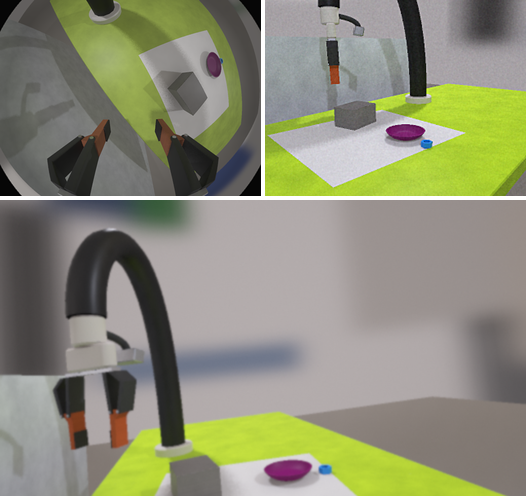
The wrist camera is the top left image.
**how much to nudge the hand left or right for the bowl near 214,64**
I'd say 10.6 inches to the right.

**how much to nudge the hand left or right for the block near 188,92**
I'd say 4.7 inches to the right.

**At what distance from the camera does the block near 188,92 appear?**
Roughly 6.6 inches from the viewpoint.

**How far is the bowl near 214,64 in front of your fingers, counting only the gripper's forward direction?**
3.6 inches along the approach axis.

